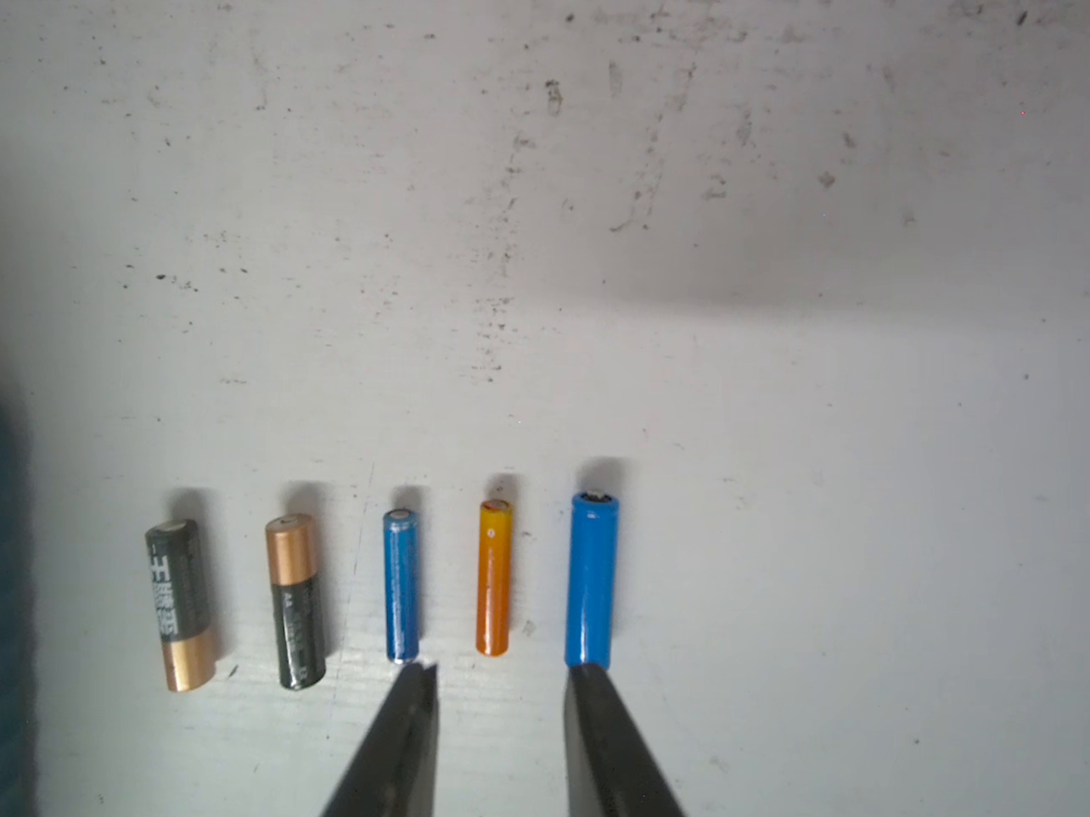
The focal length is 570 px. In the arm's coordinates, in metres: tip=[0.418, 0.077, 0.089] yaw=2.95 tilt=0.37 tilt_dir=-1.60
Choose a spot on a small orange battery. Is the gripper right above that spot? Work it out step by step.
Small orange battery: at (495, 512)
Going straight down, the gripper lands at: (505, 526)
Error right in the image ≈ -0.003 m
Error up in the image ≈ 0.005 m
Image right, in the arm's axes = (cos(yaw), sin(yaw)) = (cos(2.95), sin(2.95)) = (-0.982, 0.190)
Image up, in the arm's axes = (-sin(yaw), cos(yaw)) = (-0.190, -0.982)
Move = error right * image right + error up * image up = -0.003 * (-0.982, 0.190) + 0.005 * (-0.190, -0.982) = (0.002, -0.005) m
Goal = tip + move = (0.418, 0.077) + (0.002, -0.005) = (0.420, 0.072) m
Length of the move = sqrt(0.002^2 + (-0.005)^2) = 0.005 m
Lined up (within 0.02 m)? 0.005 < 0.02, so yes
